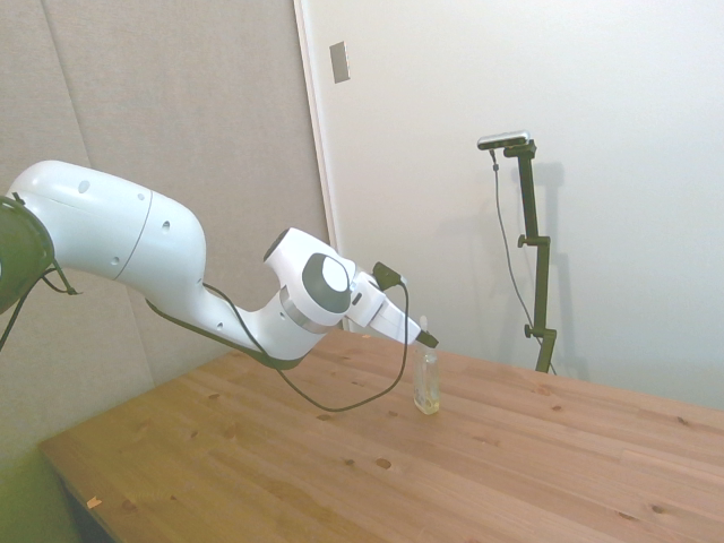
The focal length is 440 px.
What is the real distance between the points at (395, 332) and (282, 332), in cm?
17.6
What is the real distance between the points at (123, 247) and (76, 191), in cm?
6.5
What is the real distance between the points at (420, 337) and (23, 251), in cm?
59.3
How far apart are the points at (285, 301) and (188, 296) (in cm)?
13.8
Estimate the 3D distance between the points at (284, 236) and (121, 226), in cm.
26.1
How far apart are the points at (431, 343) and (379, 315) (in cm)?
17.2
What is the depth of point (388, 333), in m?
0.689
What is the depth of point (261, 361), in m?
0.647
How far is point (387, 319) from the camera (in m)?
0.686
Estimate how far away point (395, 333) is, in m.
0.691
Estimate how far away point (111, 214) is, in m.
0.436
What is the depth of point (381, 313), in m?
0.688
